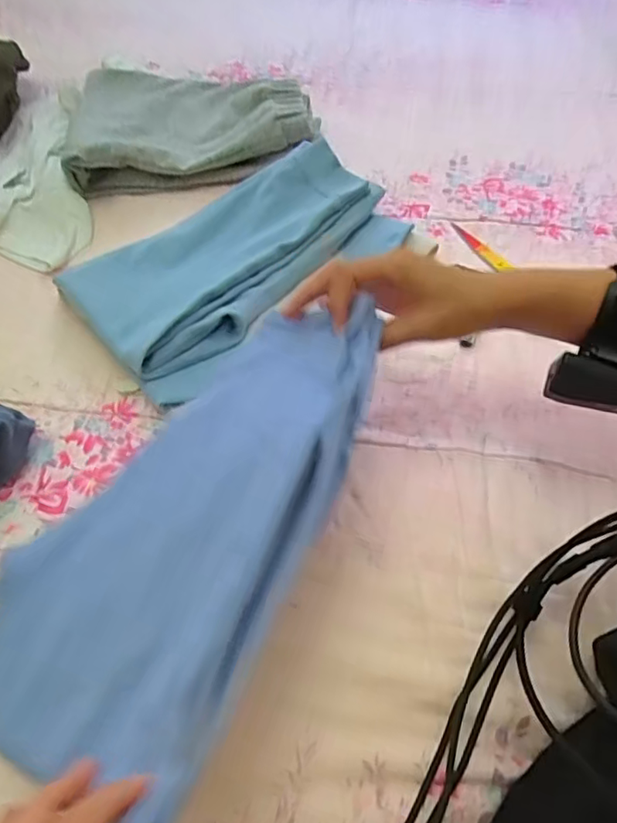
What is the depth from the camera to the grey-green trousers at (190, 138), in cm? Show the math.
Edge pixels: (61, 151), (319, 125)
True size parallel to the image plane ≈ 31.6 cm
Size in pixels = √((319 - 61)² + (151 - 125)²) = 259 px
Focal length ≈ 560 px
Distance from the camera = focal length · true size / size in pixels = 560 · 31.6 / 259 = 68.3 cm
